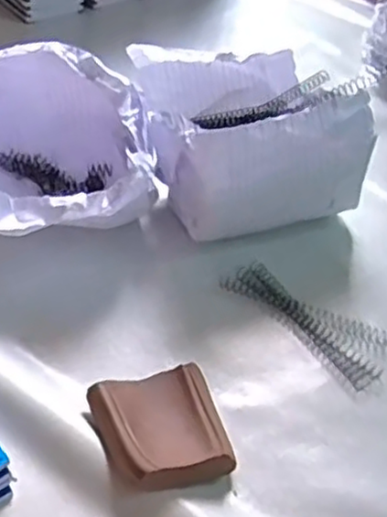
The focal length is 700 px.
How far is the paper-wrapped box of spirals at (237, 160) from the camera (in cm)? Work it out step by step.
Endpoints: (150, 143), (375, 143)
Actual span ≈ 22.3 cm
Span in pixels = 375 − 150 = 225 px
Distance from the camera = focal length × actual span ÷ span in pixels = 700 × 22.3 ÷ 225 = 69.4 cm
